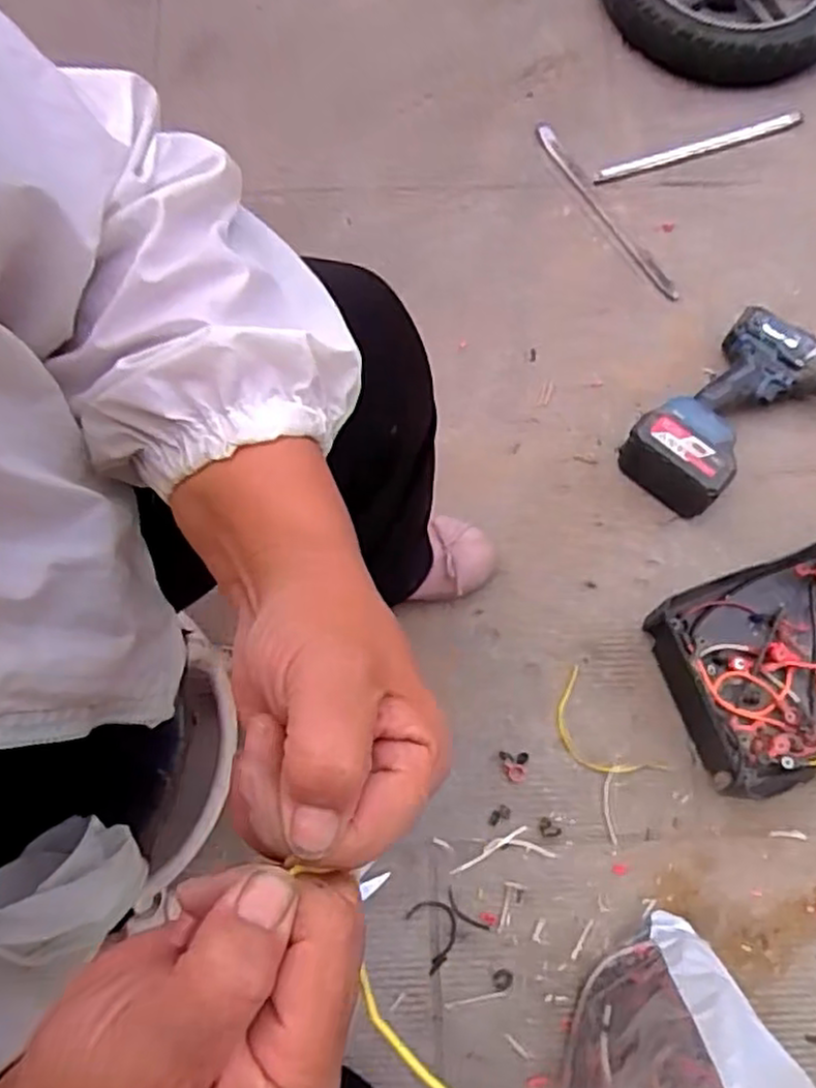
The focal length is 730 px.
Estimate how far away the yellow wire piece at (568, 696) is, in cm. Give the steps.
Edge pixels: (573, 666), (662, 769)
Actual size ≈ 14.5 cm
Apparent size = √((662 − 573)² + (769 − 666)²) = 136 px
Depth = focal length × actual size / apparent size = 730 × 14.5 / 136 = 77.8 cm
